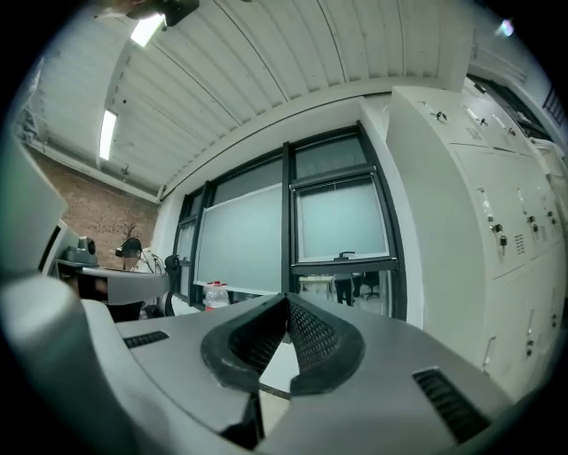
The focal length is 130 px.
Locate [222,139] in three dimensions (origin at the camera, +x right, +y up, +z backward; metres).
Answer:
(-0.970, 1.365, -1.723)

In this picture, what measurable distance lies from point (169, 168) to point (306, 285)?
10.641ft

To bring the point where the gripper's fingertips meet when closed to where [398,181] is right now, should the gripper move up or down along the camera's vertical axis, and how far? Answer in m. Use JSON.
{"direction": "up", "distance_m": 0.350}

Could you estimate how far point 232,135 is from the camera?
1.624m

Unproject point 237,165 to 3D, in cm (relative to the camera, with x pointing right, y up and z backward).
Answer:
(-76.3, 98.7, -194.4)

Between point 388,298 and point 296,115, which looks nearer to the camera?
point 388,298

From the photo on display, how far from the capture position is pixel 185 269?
2001mm

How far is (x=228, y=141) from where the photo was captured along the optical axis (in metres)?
1.640

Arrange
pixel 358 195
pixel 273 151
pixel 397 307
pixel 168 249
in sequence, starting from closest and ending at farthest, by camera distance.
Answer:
1. pixel 397 307
2. pixel 358 195
3. pixel 273 151
4. pixel 168 249

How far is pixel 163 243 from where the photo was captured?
2070 millimetres

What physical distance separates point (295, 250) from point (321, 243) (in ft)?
0.791

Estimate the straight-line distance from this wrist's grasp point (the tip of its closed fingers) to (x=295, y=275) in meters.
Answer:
1.112

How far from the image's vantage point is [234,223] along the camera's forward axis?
5.493 feet

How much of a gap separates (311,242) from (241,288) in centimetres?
89.6

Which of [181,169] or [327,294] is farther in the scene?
[181,169]

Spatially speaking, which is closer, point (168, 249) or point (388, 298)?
point (388, 298)

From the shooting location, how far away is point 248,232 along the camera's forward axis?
5.025ft

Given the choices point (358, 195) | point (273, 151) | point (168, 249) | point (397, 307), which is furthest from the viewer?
point (168, 249)

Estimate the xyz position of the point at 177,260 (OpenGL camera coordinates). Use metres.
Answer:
(-1.232, -0.371, -1.256)

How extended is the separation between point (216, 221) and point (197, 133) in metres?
1.399

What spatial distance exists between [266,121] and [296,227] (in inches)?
53.80

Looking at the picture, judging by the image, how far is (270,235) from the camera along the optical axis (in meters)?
1.384

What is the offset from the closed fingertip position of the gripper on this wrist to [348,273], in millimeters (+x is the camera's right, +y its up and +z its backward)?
(485, -291, -834)

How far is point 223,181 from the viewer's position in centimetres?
218.5

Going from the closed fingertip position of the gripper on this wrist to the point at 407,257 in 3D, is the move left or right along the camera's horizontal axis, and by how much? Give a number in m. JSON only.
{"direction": "right", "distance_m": 0.813}

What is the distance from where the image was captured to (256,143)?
158.1 centimetres

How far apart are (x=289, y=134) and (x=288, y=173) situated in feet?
1.886
